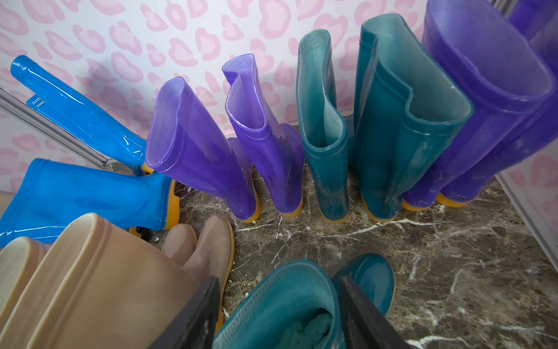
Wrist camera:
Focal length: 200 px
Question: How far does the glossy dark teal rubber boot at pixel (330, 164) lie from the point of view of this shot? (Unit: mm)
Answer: 183 mm.

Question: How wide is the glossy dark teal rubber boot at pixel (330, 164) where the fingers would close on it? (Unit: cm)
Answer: 3.8 cm.

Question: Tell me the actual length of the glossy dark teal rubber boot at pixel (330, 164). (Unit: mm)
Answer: 285 mm.

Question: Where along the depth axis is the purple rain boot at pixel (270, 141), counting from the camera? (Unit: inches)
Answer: 8.4 in.

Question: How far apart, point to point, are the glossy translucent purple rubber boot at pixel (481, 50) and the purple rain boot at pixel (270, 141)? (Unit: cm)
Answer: 19.9 cm.

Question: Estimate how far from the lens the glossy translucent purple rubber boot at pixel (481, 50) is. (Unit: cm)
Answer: 16.6 cm.

